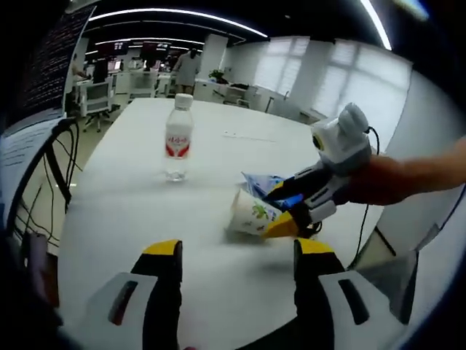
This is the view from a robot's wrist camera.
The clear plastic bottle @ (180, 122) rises 17.7 cm from the table.
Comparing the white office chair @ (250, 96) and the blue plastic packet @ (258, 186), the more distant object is the white office chair.
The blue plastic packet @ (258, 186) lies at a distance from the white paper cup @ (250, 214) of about 12.2 cm.
